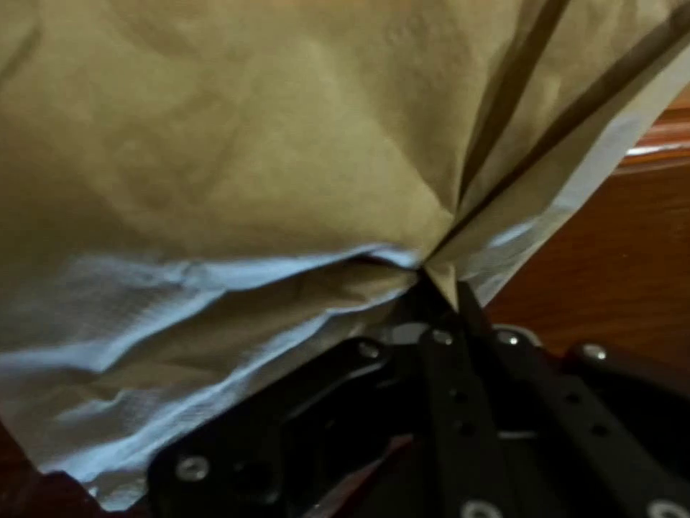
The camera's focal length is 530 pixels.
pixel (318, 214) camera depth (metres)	0.15
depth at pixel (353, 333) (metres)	0.16
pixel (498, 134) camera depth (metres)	0.15
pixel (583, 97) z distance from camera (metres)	0.16
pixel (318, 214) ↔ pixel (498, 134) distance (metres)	0.06
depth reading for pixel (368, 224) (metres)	0.15
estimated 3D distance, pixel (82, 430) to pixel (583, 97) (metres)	0.18
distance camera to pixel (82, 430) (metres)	0.16
